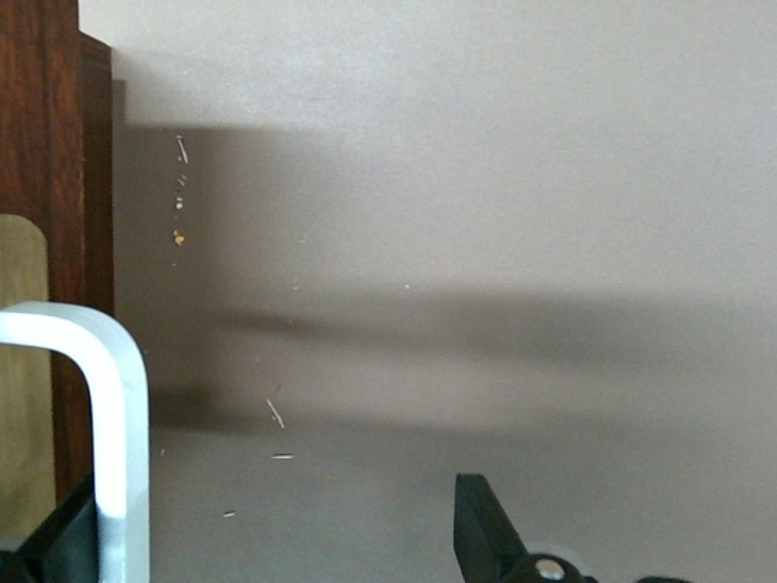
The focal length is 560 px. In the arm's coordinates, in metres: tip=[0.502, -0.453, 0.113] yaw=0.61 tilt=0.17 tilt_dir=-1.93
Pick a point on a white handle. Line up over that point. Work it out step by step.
White handle: pixel (119, 411)
Spot straight below the gripper: (341, 350)
Offset right in the image ≈ -0.032 m
Offset up in the image ≈ 0.038 m, after correcting for the viewing angle (in raw pixels, the point is below the landing spot)
Image right, in the arm's axes = (cos(yaw), sin(yaw)) = (cos(0.61), sin(0.61)) = (0.820, 0.573)
Image up, in the arm's axes = (-sin(yaw), cos(yaw)) = (-0.573, 0.820)
Move = offset right × image right + offset up × image up = -0.032 × (0.820, 0.573) + 0.038 × (-0.573, 0.820) = (-0.048, 0.013) m
New position = tip + move = (0.502, -0.453) + (-0.048, 0.013) = (0.454, -0.440) m
Distance to move = √((-0.048)² + 0.013²) = 0.050 m
Already lined up (within 0.02 m)? 0.050 ≥ 0.02, so no
